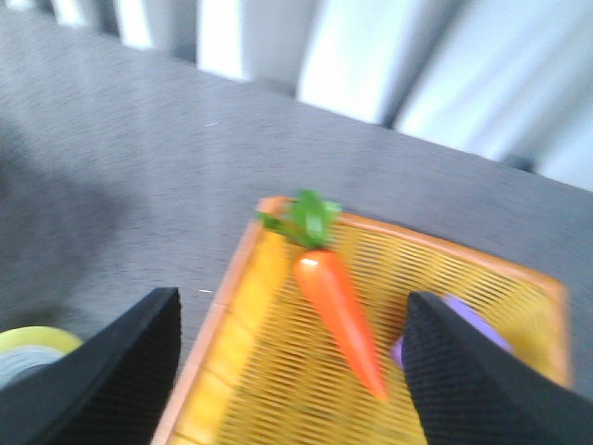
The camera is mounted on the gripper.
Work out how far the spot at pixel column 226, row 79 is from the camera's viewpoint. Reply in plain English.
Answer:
It's 58.3 cm away.
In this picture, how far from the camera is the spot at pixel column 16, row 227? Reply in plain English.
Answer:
Around 44.3 cm.
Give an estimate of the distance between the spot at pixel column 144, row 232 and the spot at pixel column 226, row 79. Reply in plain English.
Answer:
approx 23.3 cm
